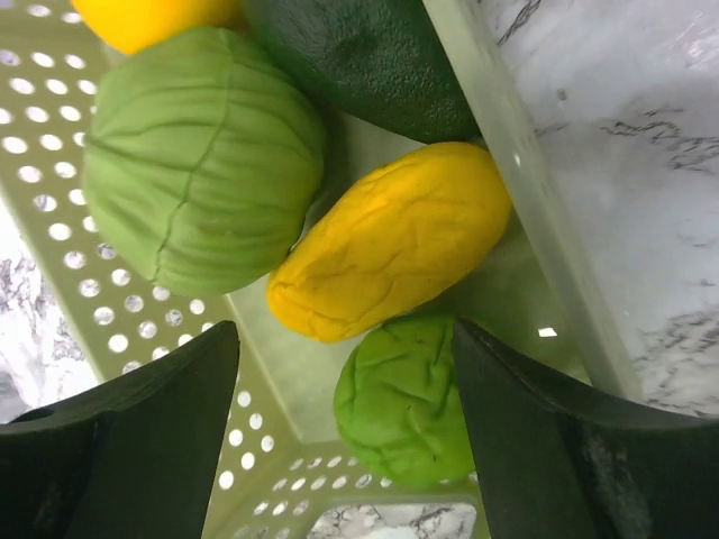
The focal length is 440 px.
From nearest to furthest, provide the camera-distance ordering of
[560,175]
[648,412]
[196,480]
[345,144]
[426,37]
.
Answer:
[648,412]
[196,480]
[426,37]
[560,175]
[345,144]

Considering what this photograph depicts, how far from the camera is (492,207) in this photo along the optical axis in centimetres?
14.2

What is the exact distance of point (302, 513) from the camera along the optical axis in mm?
201

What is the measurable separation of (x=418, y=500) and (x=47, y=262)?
203mm

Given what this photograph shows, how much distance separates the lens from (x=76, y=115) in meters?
0.241

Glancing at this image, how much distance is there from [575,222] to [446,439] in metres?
0.092

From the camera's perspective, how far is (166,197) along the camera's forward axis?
14.4 centimetres

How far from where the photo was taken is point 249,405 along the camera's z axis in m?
0.258

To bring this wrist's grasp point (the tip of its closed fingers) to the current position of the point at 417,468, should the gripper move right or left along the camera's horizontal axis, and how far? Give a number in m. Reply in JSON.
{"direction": "right", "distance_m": 0.025}

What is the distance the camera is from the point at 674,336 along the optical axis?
15.8 centimetres

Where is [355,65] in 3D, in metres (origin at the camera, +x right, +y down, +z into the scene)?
(-0.002, -0.065, 0.137)

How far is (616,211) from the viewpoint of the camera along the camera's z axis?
0.156 metres

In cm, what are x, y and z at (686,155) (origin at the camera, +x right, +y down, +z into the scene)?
(10.5, -3.8, 14.1)

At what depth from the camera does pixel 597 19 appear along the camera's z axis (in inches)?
5.58

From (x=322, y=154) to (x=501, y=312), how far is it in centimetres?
9.9

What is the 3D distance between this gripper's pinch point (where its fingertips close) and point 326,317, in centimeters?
2.8

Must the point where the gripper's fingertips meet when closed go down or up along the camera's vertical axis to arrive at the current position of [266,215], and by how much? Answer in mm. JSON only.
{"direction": "up", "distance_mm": 40}

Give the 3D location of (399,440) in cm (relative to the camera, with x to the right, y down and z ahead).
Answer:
(1.3, 5.8, 15.2)

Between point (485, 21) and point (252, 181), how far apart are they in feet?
0.336

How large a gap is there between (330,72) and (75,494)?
127 mm

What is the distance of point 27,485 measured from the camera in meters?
0.056

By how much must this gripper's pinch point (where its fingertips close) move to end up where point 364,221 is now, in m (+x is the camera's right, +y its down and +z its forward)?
(0.007, -0.037, 0.004)

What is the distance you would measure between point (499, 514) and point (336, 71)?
0.434ft

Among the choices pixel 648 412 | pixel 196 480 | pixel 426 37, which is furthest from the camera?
pixel 426 37

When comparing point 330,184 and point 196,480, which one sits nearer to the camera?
point 196,480

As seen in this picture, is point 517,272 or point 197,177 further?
point 517,272

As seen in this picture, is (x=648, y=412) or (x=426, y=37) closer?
(x=648, y=412)
